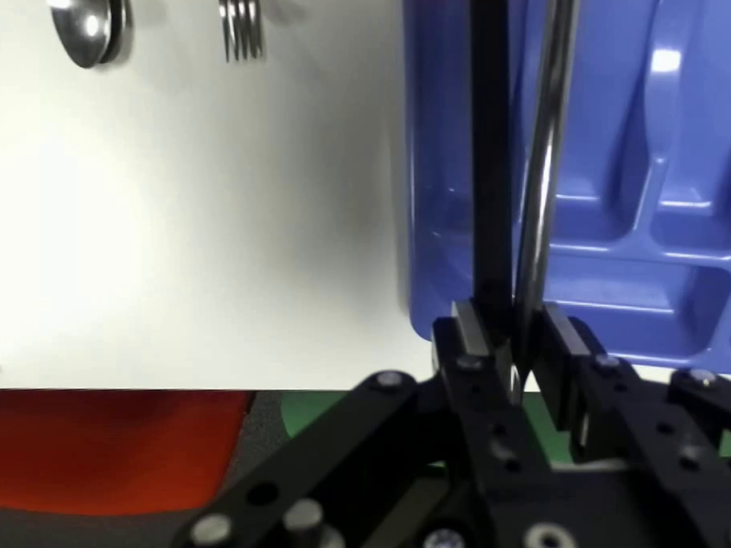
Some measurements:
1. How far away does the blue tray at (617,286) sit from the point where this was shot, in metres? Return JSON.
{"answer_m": 0.393}
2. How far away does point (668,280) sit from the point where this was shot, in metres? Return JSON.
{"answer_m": 0.380}
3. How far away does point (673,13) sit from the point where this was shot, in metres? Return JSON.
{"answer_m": 0.286}
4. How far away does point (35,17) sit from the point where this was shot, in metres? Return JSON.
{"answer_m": 0.380}
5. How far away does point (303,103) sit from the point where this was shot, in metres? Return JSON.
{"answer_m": 0.373}
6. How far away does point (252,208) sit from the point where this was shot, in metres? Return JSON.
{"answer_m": 0.433}
